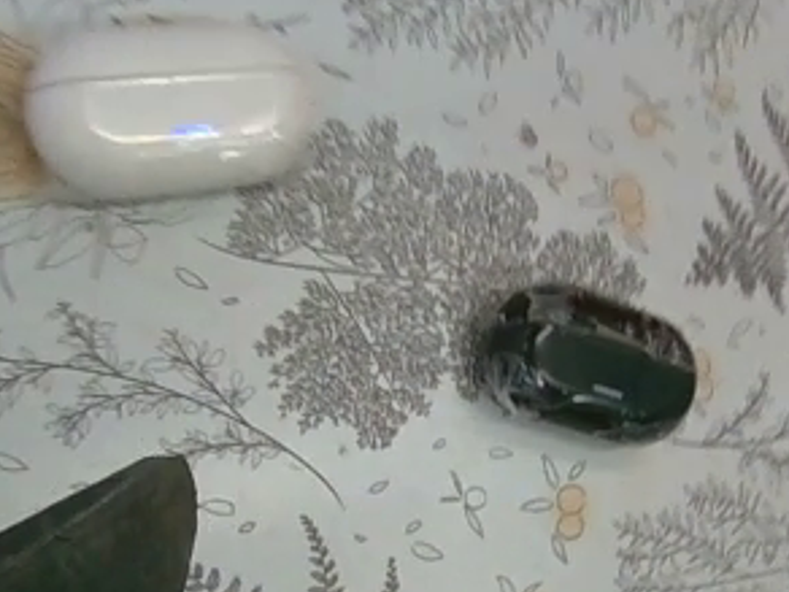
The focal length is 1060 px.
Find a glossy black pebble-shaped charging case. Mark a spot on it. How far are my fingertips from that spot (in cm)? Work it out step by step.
Where the fingertips would meet: at (501, 489), depth ~ 14.9 cm
Glossy black pebble-shaped charging case: at (571, 358), depth ~ 29.1 cm
Ahead = object depth - fingertip depth = 29.1 - 14.9 = 14.2 cm
Right of the fingertips ~ 1.8 cm
Down from the fingertips ~ -1.9 cm
Distance = sqrt(ahead**2 + right**2 + down**2) = sqrt(14.2**2 + 1.8**2 + (-1.9)**2) = 14.4 cm
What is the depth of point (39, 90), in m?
0.240
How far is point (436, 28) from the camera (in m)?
0.303
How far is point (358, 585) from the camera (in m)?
0.291
